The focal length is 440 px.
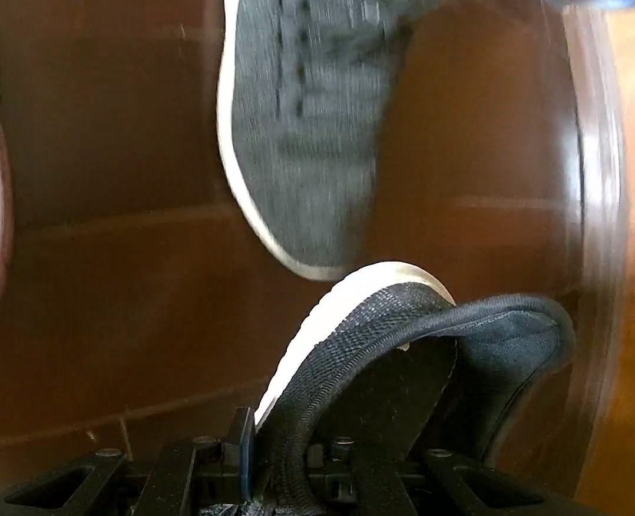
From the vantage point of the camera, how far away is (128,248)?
253 mm

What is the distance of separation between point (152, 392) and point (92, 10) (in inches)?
10.23

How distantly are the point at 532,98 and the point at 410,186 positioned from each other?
29.0 centimetres

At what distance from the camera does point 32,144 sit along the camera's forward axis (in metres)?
0.21

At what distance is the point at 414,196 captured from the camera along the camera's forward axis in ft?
1.28

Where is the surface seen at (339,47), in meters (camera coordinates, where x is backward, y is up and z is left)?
(-0.235, 0.123, -0.015)

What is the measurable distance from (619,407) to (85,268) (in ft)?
2.58

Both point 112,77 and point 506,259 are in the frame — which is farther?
point 506,259

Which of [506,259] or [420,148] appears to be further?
[506,259]

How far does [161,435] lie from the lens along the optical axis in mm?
268

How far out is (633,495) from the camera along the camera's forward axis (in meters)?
0.57

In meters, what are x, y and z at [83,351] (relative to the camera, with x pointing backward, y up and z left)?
(-0.239, -0.055, 0.144)

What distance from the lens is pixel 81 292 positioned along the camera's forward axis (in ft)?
0.78

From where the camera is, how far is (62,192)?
22.7cm

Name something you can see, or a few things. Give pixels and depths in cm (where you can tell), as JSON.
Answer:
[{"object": "matching grey sneaker", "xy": [308, 102], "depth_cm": 24.7}, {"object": "white sole", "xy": [338, 308]}]

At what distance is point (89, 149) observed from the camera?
0.23 metres

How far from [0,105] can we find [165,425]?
0.24 meters

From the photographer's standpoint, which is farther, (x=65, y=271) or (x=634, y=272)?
(x=634, y=272)
